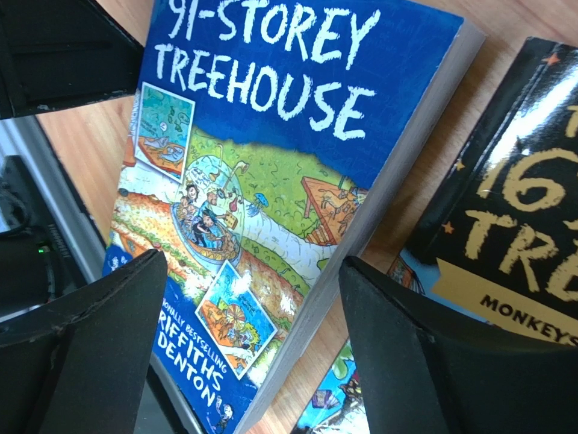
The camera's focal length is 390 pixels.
Is the gripper pointing at the blue book located at (294, 94) tightly enough, meaning within 4 centimeters? Write 1 for yes and 0 for no.
Answer:
0
After a 4 centimeters push forward along its pointing axis, is the end effector still shy of the blue book located at (294, 94)? Write 1 for yes and 0 for no.
Answer:
0
